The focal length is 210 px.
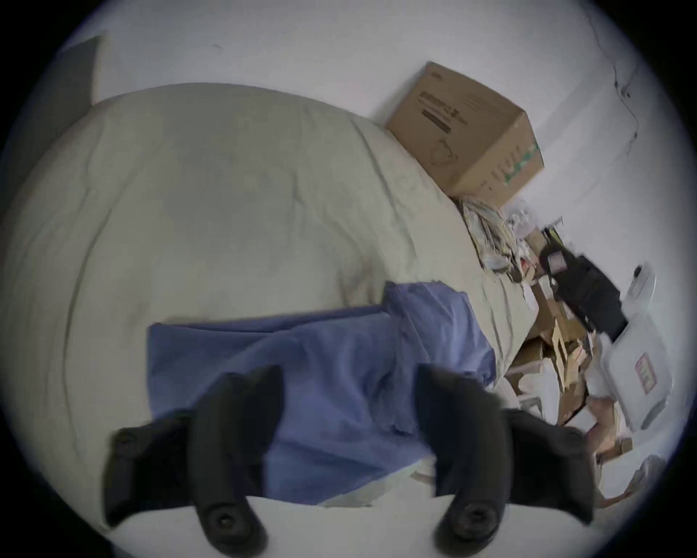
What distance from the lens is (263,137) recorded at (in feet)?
1.117

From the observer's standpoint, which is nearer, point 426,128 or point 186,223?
point 186,223

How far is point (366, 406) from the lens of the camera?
17.0 centimetres

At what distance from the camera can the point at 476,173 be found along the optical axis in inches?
25.46

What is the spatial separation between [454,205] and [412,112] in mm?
569

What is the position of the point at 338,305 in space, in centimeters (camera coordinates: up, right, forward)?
(-2.8, -1.2, 23.0)

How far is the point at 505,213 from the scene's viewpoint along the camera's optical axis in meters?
0.986

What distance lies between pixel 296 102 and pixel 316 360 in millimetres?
863

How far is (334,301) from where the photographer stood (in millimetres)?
231

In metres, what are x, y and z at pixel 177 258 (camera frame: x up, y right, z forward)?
(0.022, -0.175, 0.163)

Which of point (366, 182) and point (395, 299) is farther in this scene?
point (366, 182)

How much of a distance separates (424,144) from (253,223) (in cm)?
89.6

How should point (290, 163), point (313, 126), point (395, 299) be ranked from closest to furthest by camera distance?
point (395, 299)
point (290, 163)
point (313, 126)

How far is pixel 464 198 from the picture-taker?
70.0cm

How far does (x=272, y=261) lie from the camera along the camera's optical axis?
0.712 ft

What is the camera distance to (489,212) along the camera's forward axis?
633mm

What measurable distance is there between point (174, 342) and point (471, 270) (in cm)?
57.2

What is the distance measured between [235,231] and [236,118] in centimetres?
37.4

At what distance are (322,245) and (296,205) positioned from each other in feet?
0.252

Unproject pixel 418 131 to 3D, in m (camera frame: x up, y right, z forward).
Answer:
(0.705, 0.330, 0.781)

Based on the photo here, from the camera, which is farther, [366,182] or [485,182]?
[485,182]

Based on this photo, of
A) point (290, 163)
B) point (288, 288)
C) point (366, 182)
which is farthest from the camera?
point (366, 182)

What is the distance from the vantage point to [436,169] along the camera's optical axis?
0.744 meters
